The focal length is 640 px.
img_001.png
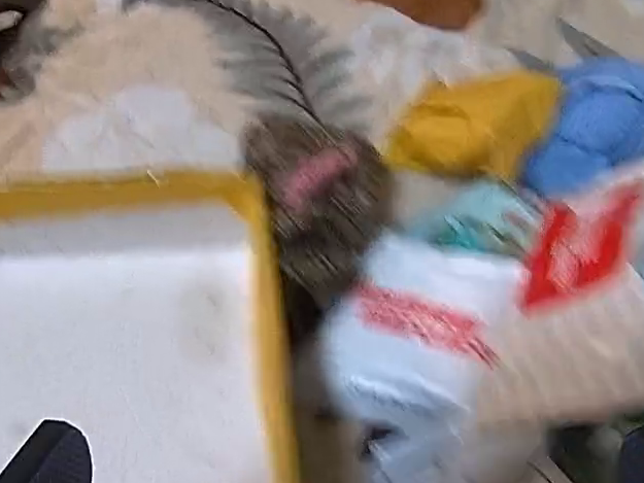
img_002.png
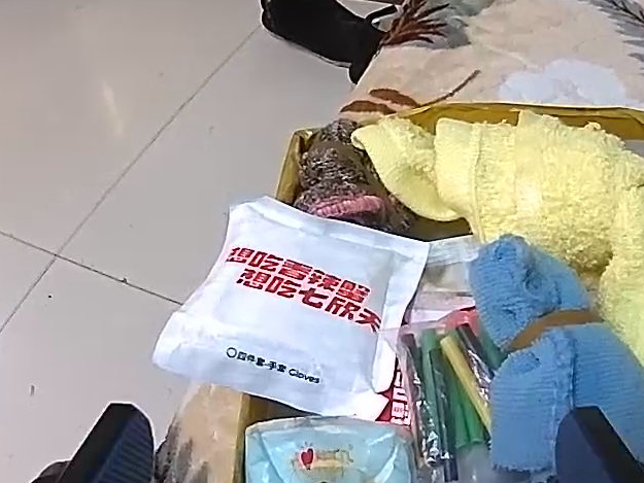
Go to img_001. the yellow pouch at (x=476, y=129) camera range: 25.4 centimeters
